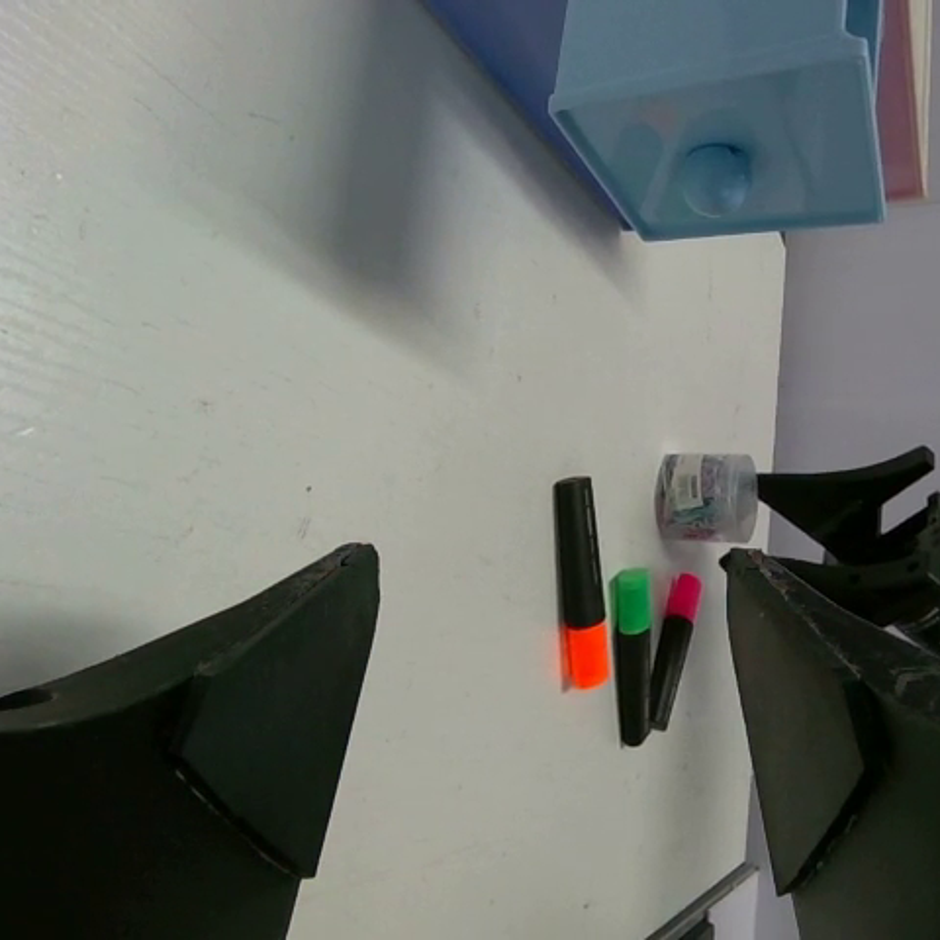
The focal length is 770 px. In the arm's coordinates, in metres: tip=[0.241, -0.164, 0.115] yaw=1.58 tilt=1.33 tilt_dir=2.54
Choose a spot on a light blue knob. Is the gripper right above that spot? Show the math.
Light blue knob: pixel (715, 175)
Going straight down, the gripper lands at: (175, 548)
Gap right in the picture ≈ 0.064 m
Gap up in the picture ≈ 0.098 m
Picture right, in the arm's axes = (cos(yaw), sin(yaw)) = (cos(1.58), sin(1.58)) = (-0.009, 1.000)
Picture up, in the arm's axes = (-sin(yaw), cos(yaw)) = (-1.000, -0.009)
Move = gap right × picture right + gap up × picture up = 0.064 × (-0.009, 1.000) + 0.098 × (-1.000, -0.009) = (-0.099, 0.063) m
Goal = tip + move = (0.241, -0.164) + (-0.099, 0.063) = (0.142, -0.101) m
Distance to move = √((-0.099)² + 0.063²) = 0.117 m
Lined up (within 0.02 m)? 0.117 ≥ 0.02, so no
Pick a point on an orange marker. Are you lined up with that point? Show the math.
Orange marker: pixel (584, 625)
Going straight down, the gripper lands at: (175, 548)
Gap right in the picture ≈ 0.218 m
Gap up in the picture ≈ -0.049 m
Picture right, in the arm's axes = (cos(yaw), sin(yaw)) = (cos(1.58), sin(1.58)) = (-0.009, 1.000)
Picture up, in the arm's axes = (-sin(yaw), cos(yaw)) = (-1.000, -0.009)
Move = gap right × picture right + gap up × picture up = 0.218 × (-0.009, 1.000) + (-0.049) × (-1.000, -0.009) = (0.047, 0.218) m
Goal = tip + move = (0.241, -0.164) + (0.047, 0.218) = (0.288, 0.054) m
Distance to move = √(0.047² + 0.218²) = 0.223 m
Lined up (within 0.02 m)? 0.223 ≥ 0.02, so no
